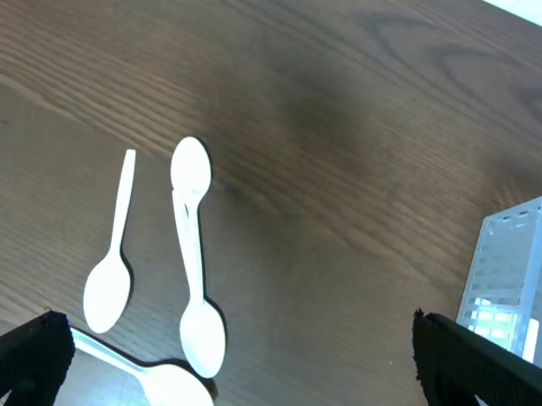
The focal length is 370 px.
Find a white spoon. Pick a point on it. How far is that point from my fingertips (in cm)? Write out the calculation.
Where the fingertips would meet: at (235, 333), depth: about 9.5 cm
White spoon: at (202, 321), depth: about 32.4 cm
Forward = object depth - fingertip depth = 32.4 - 9.5 = 22.9 cm
Right of the fingertips: about -3.1 cm
Down from the fingertips: about 7.1 cm
Straight-line distance = sqrt(forward^2 + right^2 + down^2) = sqrt(22.9^2 + (-3.1)^2 + 7.1^2) = 24.2 cm
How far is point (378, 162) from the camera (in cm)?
37.9
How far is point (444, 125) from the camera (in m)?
0.395
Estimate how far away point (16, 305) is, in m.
0.319
